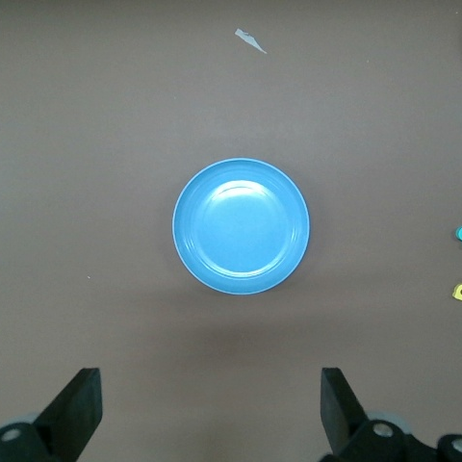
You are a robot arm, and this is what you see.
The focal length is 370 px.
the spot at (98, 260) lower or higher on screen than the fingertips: higher
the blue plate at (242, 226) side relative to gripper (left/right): right
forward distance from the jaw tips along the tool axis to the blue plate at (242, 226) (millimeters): 402
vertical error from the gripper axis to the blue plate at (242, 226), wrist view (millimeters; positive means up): 40
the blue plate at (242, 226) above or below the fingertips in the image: above
